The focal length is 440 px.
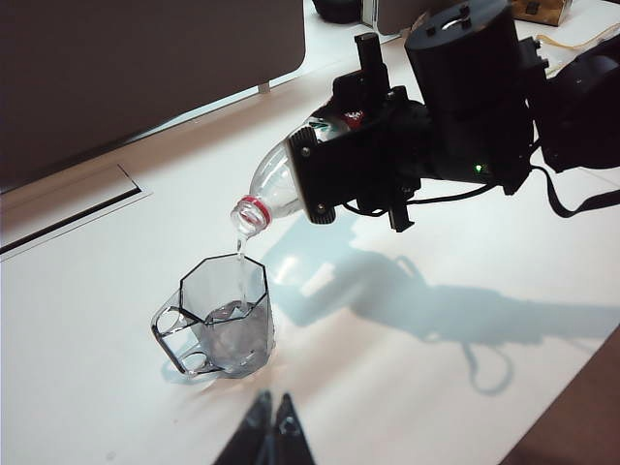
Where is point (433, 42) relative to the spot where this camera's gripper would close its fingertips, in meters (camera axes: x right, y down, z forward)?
(0.081, -0.157, 0.180)

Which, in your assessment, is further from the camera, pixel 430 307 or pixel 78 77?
pixel 78 77

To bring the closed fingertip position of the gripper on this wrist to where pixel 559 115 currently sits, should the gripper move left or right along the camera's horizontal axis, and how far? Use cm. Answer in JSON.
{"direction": "right", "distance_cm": 16.2}

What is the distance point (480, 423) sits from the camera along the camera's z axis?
0.396 meters

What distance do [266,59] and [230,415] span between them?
2.107 ft

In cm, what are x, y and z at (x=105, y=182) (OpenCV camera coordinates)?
(-32.9, -7.9, 68.3)

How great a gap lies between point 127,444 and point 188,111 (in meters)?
0.566

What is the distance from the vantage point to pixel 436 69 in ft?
0.919

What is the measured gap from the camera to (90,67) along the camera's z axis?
2.078 feet

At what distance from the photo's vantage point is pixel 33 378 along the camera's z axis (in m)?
0.449

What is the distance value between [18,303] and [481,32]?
21.90 inches

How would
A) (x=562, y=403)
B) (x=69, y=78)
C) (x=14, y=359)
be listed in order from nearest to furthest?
1. (x=562, y=403)
2. (x=14, y=359)
3. (x=69, y=78)

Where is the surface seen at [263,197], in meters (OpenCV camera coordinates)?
(-0.046, -0.031, 0.373)

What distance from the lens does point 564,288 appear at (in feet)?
1.642

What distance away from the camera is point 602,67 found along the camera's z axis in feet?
0.854

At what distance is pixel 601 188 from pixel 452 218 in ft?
0.729

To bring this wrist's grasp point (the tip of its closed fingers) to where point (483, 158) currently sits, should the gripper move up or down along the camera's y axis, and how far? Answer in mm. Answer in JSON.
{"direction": "up", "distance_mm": 90}

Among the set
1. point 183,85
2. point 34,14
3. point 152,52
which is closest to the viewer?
point 34,14

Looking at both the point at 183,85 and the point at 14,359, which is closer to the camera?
the point at 14,359

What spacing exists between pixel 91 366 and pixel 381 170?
35.5 cm

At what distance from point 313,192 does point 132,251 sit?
13.17 inches

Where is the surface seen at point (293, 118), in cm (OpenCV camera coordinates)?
(-4.6, -21.0, 80.1)

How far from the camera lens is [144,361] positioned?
458 millimetres

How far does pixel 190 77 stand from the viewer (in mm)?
744

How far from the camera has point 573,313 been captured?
47.5cm

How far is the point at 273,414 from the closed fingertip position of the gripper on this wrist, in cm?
34.5

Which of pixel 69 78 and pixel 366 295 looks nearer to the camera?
pixel 366 295
